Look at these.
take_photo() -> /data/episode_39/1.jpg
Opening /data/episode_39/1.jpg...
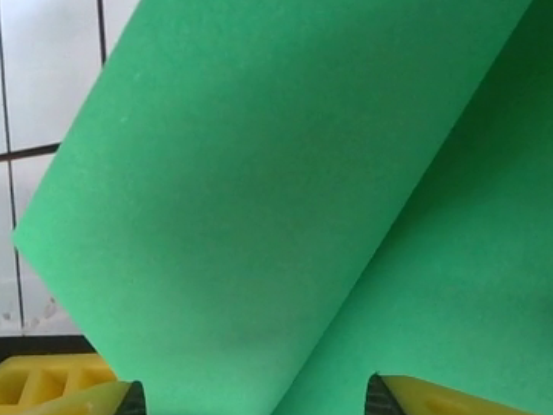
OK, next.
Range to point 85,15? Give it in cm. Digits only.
22.0
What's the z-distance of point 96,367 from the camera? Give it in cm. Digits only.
15.0
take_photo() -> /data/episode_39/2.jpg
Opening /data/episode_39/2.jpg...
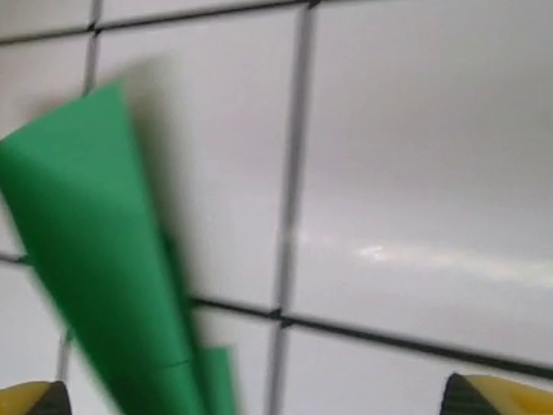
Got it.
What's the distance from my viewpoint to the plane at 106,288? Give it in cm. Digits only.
21.7
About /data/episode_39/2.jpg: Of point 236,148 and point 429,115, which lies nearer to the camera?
point 429,115
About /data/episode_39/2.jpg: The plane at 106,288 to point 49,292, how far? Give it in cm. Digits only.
2.4
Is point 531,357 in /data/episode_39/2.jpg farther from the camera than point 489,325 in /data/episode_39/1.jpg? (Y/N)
Y
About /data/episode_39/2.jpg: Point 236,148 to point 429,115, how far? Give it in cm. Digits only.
6.5
